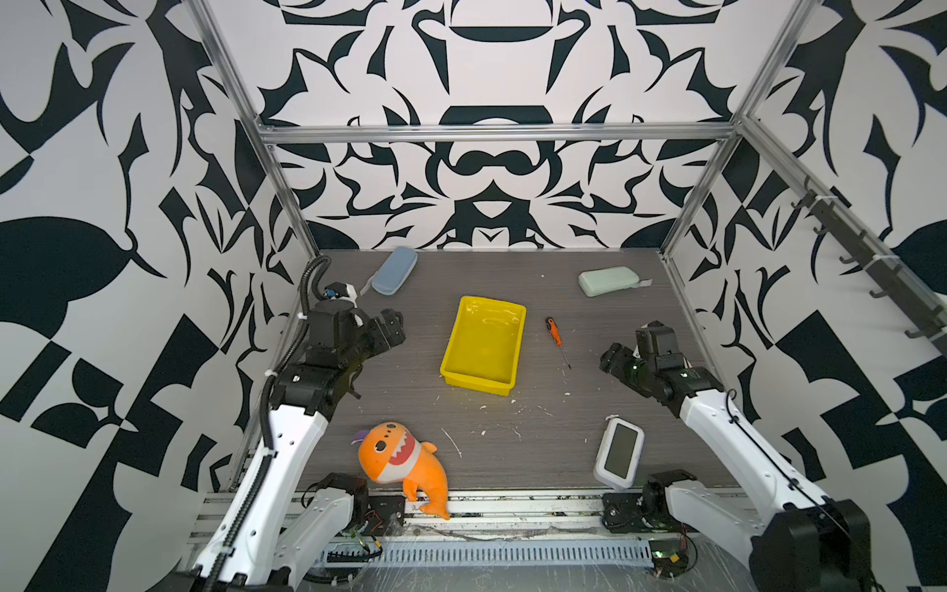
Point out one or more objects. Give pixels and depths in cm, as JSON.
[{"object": "white tablet device", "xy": [621, 444], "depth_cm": 80.3}]
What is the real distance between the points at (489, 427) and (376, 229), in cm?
71.5
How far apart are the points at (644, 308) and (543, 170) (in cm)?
50.9
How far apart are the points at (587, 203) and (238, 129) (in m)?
0.964
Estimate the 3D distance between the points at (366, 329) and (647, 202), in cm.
92.7
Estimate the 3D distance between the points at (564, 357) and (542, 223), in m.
0.448
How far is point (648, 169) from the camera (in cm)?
106.3
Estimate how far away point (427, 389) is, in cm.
93.0
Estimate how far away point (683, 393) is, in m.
0.563
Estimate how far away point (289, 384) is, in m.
0.498
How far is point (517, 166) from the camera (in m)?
1.049
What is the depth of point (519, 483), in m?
0.793
